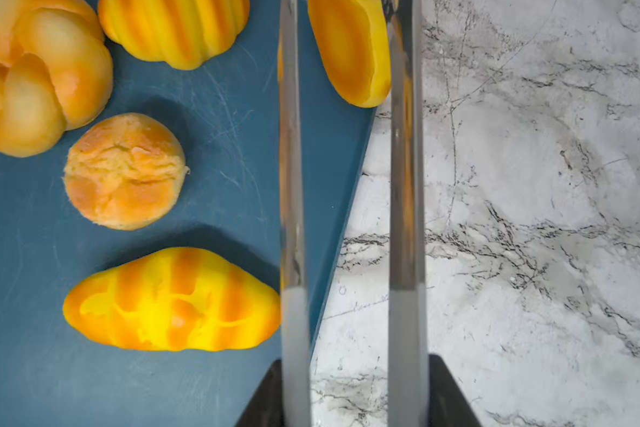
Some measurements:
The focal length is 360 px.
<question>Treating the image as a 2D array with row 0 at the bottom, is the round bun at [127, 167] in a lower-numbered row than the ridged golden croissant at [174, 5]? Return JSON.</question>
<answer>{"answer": "yes"}</answer>
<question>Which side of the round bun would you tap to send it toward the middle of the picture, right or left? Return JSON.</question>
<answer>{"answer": "left"}</answer>
